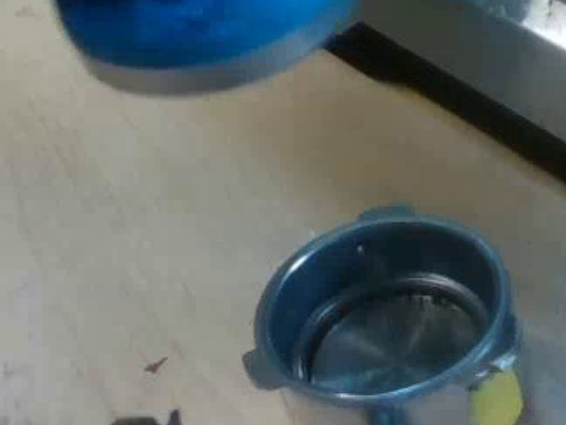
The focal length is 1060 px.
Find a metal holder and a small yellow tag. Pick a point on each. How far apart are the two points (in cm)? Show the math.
Metal holder: at (385, 326), depth ≈ 26.3 cm
Small yellow tag: at (496, 397), depth ≈ 23.2 cm
Difference in the image plane ≈ 2.7 cm
Depth difference = 26.3 − 23.2 = 3.1 cm
Straight-line distance = √(difference in the image plane² + depth difference²) = √(2.7² + 3.1²) = 4.1 cm
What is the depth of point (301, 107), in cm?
35.5
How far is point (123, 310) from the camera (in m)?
0.30
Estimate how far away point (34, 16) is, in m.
0.41
